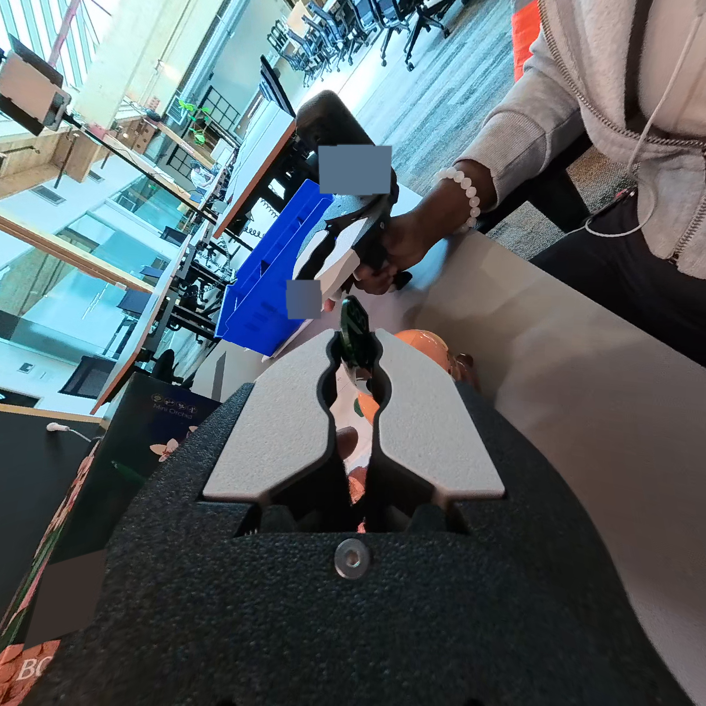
how far is it the surface at (357, 360) to the surface at (612, 148)
Give it in centimetres. A rough figure will do. Leave out the unit. 25
Is the surface at (612, 148) farther from the camera than the surface at (657, 586), or is it the other way around? surface at (612, 148)
In this picture, how far from the camera is the surface at (136, 331) in centimetres? A rough figure will do. Leave out the unit. 266
Which is farther away in this picture, the surface at (361, 587) or the surface at (435, 95)? surface at (435, 95)
